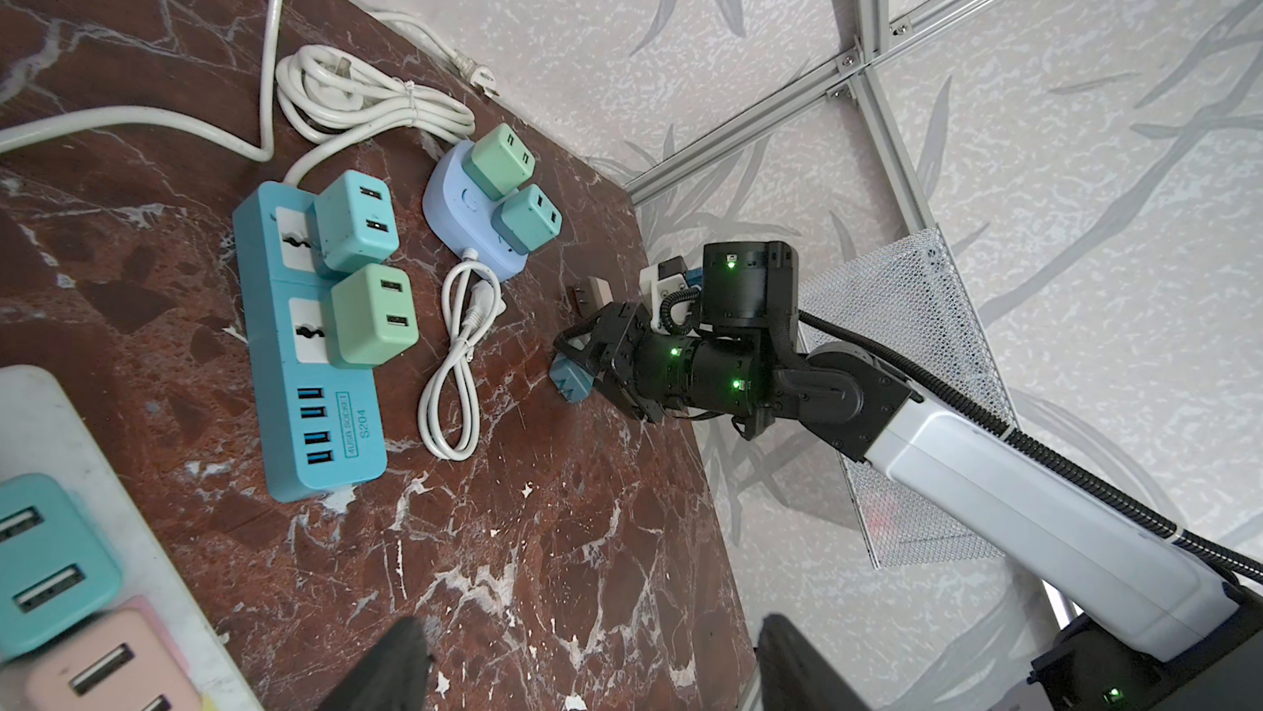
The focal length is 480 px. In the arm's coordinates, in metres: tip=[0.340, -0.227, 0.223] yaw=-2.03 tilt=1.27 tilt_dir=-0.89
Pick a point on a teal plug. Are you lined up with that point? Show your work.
Teal plug: at (527, 221)
Going straight down, the gripper lands at: (201, 683)
Offset right in the picture: about 0.103 m
Offset up in the picture: about 0.313 m
Picture right, in the arm's axes = (cos(yaw), sin(yaw)) = (cos(-2.03), sin(-2.03)) = (-0.443, -0.896)
Picture up, in the arm's axes = (-sin(yaw), cos(yaw)) = (0.896, -0.443)
Move = offset right * picture right + offset up * picture up = 0.103 * (-0.443, -0.896) + 0.313 * (0.896, -0.443) = (0.235, -0.231) m
Goal = tip + move = (0.340, -0.227) + (0.235, -0.231) = (0.575, -0.458) m
Length of the move = sqrt(0.235^2 + (-0.231)^2) = 0.330 m
Lined up (within 0.02 m)? 0.330 >= 0.02, so no
